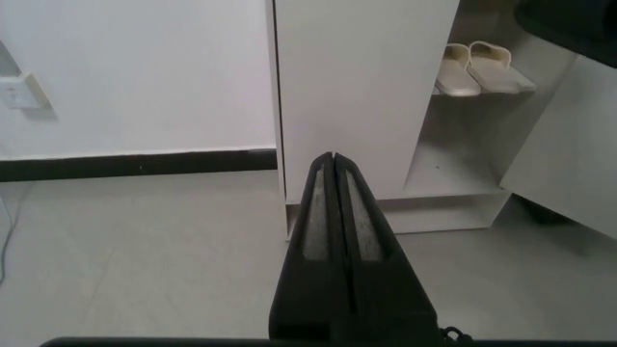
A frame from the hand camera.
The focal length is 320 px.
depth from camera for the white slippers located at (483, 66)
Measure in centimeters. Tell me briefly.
The range from the camera to the white slippers located at (483, 66) is 60.3 centimeters.

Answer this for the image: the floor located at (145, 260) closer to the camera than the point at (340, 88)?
No

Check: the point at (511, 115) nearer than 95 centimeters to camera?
Yes

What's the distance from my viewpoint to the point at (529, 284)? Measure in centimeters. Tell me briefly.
Seen from the camera, the point at (529, 284) lies at a depth of 68.1 centimeters.

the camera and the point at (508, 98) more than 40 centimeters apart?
Yes

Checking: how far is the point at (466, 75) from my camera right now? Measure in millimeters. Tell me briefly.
Measured from the camera, the point at (466, 75) is 587 millimeters away.

